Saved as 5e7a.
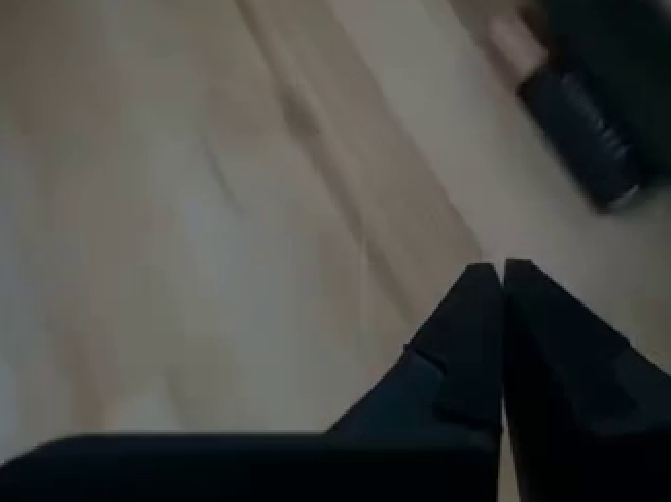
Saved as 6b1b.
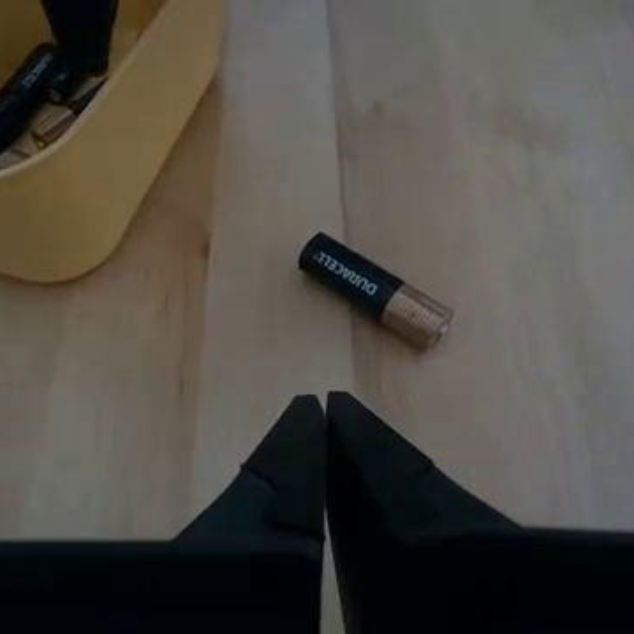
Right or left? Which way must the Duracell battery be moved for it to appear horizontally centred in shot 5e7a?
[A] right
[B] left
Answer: [B]
